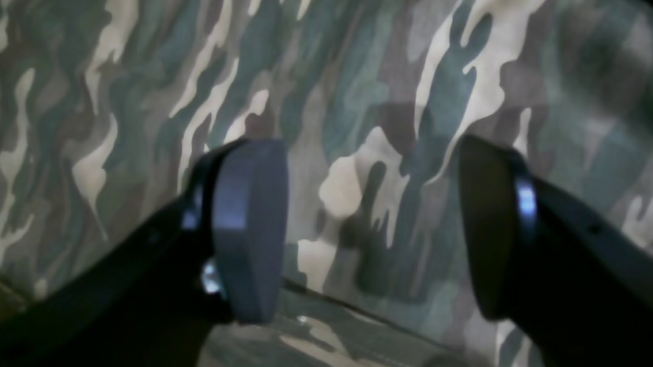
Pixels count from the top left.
the cloth at column 367, row 49 camera distance (cm)	17
